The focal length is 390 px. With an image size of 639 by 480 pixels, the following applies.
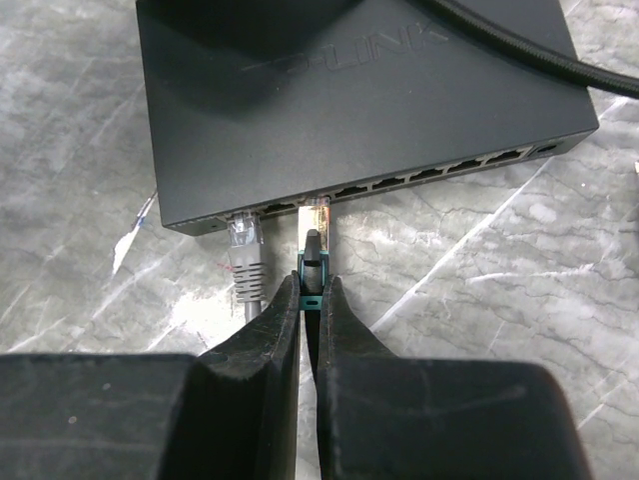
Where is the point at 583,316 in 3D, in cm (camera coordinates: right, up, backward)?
(9.6, -2.9, -14.6)

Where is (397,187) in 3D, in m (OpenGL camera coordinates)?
(0.029, 0.020, -0.159)

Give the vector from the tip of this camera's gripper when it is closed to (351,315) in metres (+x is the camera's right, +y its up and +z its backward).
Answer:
(0.012, -0.002, 0.047)

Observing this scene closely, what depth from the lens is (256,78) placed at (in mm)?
149

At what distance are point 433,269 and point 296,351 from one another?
0.081 m

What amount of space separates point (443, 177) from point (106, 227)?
0.151 meters

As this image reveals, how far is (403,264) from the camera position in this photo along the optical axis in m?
0.158

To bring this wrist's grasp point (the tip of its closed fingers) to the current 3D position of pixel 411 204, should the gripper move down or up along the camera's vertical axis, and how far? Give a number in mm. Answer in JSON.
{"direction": "up", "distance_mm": 32}

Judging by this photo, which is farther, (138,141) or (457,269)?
(138,141)

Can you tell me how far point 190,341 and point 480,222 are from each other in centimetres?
13.0

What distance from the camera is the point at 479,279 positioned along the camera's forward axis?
15.3cm

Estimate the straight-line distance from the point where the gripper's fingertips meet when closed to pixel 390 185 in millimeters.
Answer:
50

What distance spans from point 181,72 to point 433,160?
0.340 ft

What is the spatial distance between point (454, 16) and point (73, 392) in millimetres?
157

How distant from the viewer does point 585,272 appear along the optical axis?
14.8cm

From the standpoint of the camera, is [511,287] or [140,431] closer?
[140,431]

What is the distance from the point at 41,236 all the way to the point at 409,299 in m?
0.172

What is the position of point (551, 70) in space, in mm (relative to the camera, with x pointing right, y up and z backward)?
(78, 58, -135)

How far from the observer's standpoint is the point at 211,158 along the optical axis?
0.483ft

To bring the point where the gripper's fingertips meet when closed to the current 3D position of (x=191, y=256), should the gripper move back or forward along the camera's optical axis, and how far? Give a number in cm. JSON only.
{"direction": "forward", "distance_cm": 2.2}

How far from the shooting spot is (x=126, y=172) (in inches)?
7.14

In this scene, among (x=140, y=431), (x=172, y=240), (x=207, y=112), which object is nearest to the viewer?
(x=140, y=431)

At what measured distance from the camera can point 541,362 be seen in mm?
145

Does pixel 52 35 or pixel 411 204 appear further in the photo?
pixel 52 35

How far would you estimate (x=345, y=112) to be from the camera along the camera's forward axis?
5.66 inches

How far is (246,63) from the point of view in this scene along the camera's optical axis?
0.150 metres

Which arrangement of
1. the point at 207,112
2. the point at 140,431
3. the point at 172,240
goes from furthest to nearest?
the point at 172,240
the point at 207,112
the point at 140,431
